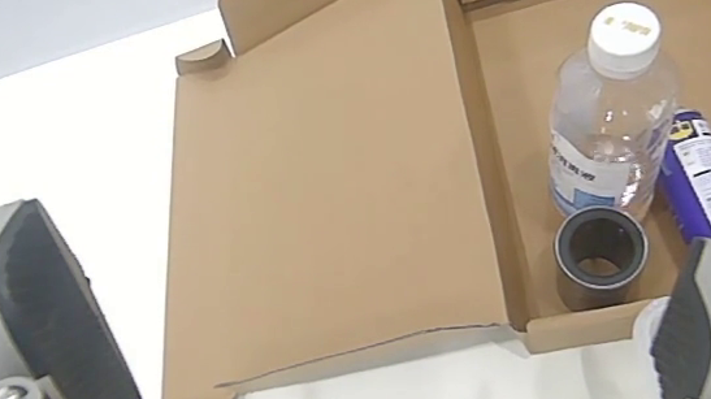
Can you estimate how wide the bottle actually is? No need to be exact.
approx. 2 inches
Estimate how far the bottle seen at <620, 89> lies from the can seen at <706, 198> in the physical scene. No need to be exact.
approx. 5 inches
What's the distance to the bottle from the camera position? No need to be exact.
approx. 11 inches
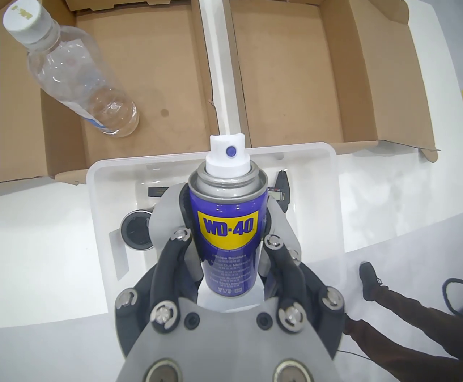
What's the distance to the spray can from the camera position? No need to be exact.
approx. 3 inches
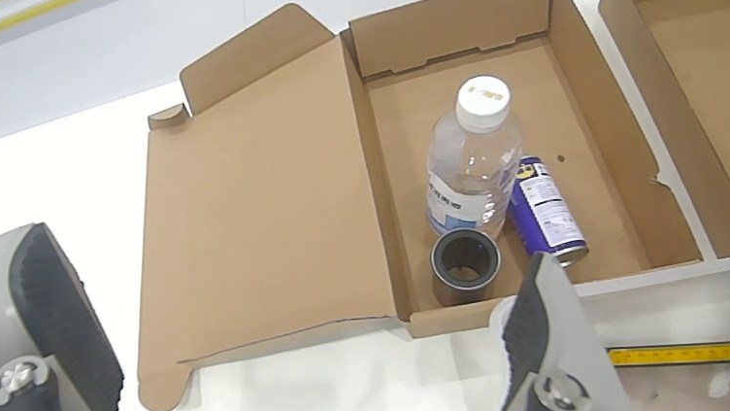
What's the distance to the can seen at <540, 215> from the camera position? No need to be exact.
approx. 15 inches
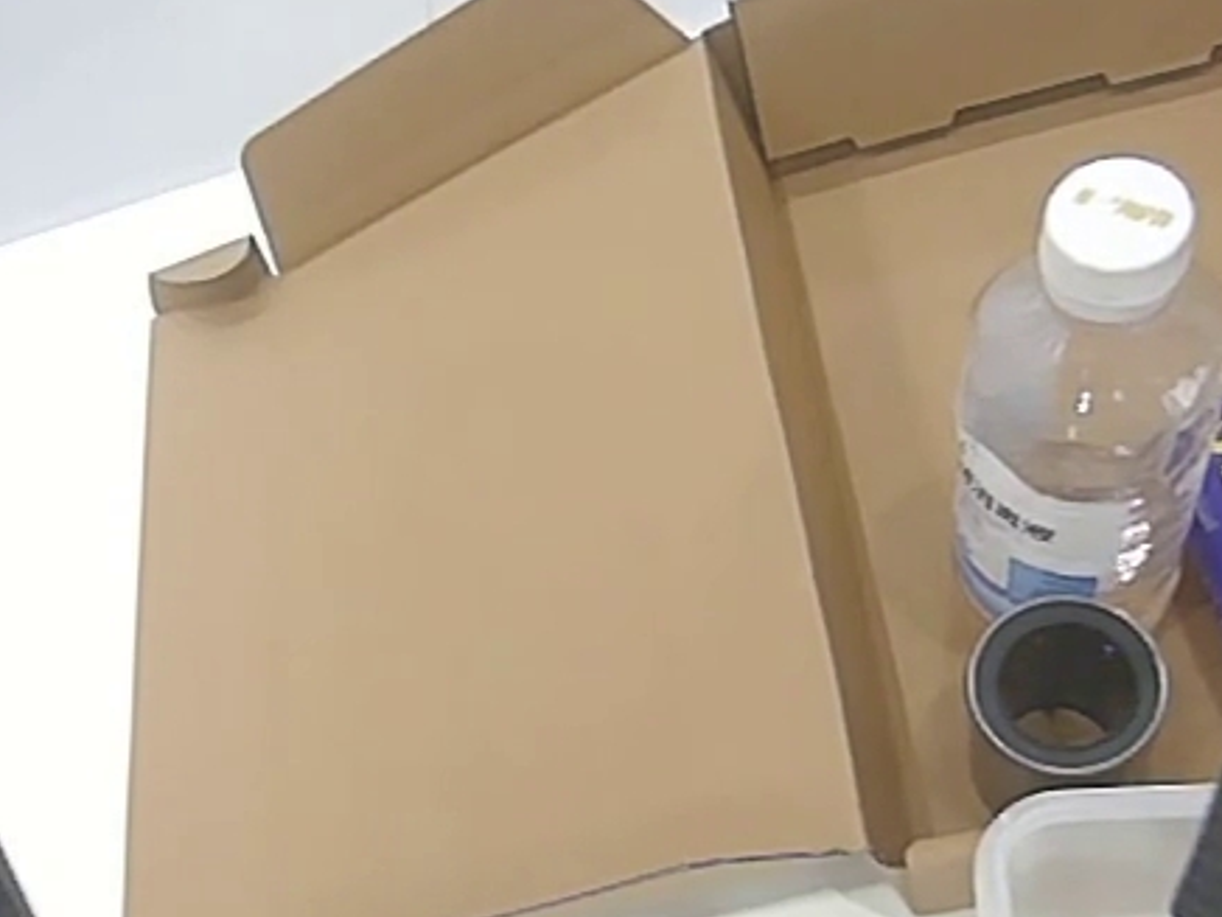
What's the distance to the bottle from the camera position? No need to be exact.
approx. 12 inches
